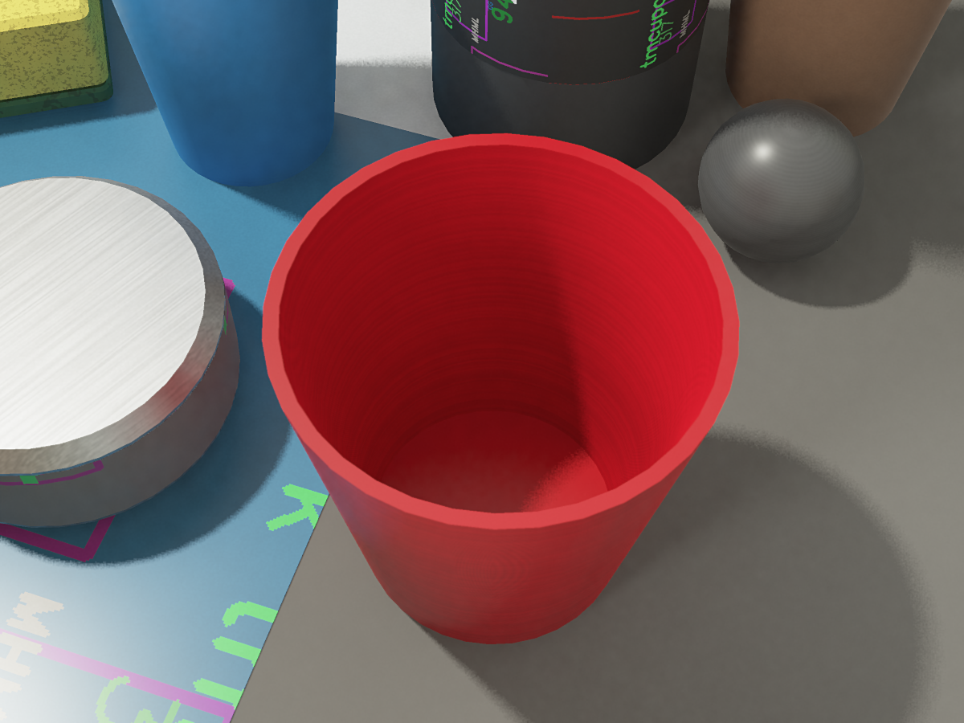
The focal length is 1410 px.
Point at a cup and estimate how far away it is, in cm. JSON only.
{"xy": [499, 370], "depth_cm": 34.0}
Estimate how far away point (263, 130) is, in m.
0.372
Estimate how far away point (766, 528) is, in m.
0.339
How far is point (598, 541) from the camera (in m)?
0.263
